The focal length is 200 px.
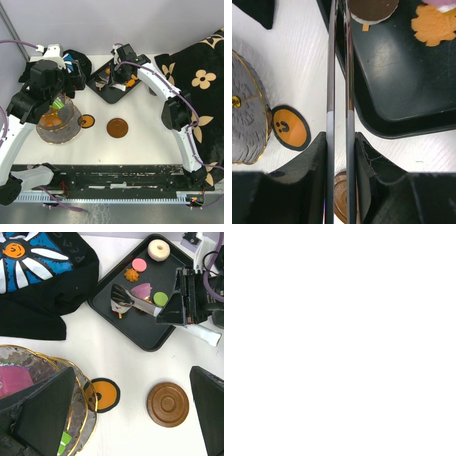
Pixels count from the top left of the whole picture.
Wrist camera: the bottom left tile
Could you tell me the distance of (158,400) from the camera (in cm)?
48.9

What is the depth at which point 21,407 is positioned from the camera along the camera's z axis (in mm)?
83

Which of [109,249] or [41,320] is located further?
[109,249]

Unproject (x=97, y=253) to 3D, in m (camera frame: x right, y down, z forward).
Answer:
(-0.042, -0.267, 0.601)

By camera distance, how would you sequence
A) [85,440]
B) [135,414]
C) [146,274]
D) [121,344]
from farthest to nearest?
[146,274], [121,344], [135,414], [85,440]

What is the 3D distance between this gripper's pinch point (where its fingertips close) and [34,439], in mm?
78

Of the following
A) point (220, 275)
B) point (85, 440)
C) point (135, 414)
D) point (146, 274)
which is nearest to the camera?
point (220, 275)

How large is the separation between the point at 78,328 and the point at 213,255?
349 millimetres

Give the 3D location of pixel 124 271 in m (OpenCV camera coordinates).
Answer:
(0.038, -0.213, 0.594)

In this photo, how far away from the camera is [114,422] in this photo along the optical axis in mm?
475

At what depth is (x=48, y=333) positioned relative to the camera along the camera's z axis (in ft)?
1.68

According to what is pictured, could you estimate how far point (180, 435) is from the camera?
1.566 feet

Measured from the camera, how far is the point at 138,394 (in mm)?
497

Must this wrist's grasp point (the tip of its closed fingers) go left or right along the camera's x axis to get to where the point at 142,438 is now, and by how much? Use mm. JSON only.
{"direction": "right", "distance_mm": 56}

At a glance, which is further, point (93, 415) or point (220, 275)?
point (93, 415)

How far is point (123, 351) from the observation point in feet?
1.73

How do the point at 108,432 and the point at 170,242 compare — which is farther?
the point at 170,242

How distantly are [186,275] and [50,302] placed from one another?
317 mm

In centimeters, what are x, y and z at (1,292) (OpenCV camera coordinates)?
(-25.4, -12.0, 49.8)

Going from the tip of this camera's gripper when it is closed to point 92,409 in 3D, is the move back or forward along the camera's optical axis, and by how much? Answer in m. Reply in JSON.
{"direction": "forward", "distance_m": 0.324}

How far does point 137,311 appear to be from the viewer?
56.2cm

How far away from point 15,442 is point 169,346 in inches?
19.82

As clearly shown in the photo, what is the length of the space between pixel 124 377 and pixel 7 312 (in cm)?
31.4

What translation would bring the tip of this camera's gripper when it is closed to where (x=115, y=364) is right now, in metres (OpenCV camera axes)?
(-0.005, 0.032, 0.366)

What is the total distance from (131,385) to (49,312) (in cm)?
26.6

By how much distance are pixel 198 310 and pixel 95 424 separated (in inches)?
11.98

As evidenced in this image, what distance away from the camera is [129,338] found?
532 mm
